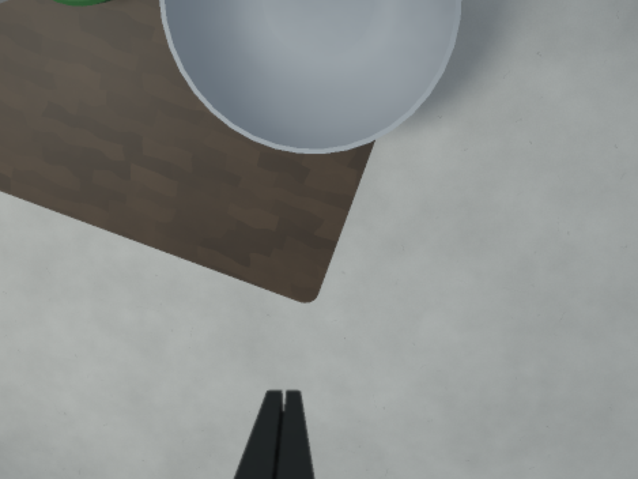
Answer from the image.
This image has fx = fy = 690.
Which is the more faraway one, pixel (354, 417) or the bowl at (310, 19)?

Pixel (354, 417)

I need to know: is pixel (143, 387) over 100 cm from the camera?

Nope

closer one? pixel (276, 353) / pixel (363, 168)

Pixel (363, 168)

What is the distance between the camera and pixel (174, 351)?

Around 53.9 cm

Is the separation between pixel (502, 119) and the camera under 60 cm?

Yep

